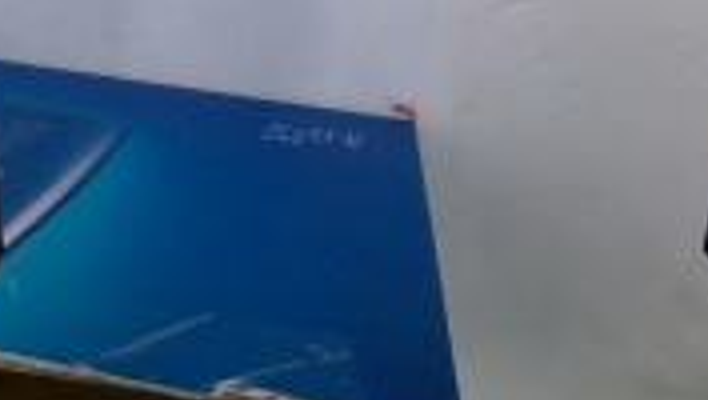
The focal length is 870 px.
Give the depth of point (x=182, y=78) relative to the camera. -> 0.302 m
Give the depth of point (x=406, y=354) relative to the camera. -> 0.182 m
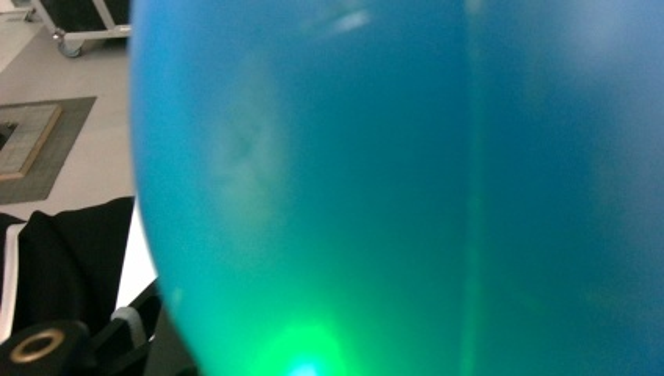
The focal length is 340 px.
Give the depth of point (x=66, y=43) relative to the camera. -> 1.720 m
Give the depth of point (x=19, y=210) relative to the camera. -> 1.185 m
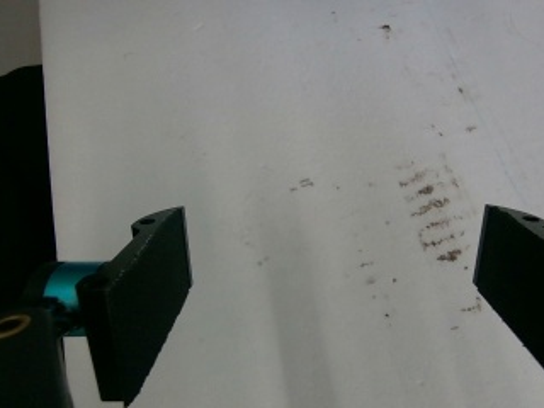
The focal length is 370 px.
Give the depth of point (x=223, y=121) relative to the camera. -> 0.259 m
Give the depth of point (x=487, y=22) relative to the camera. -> 0.278 m
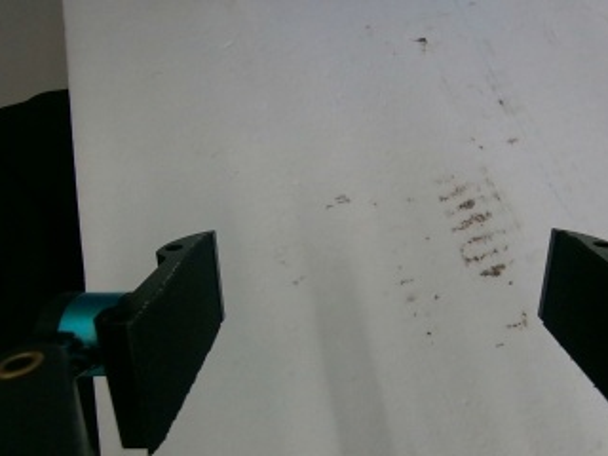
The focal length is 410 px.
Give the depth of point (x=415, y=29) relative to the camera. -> 0.305 m
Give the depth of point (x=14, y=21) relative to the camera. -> 1.284 m
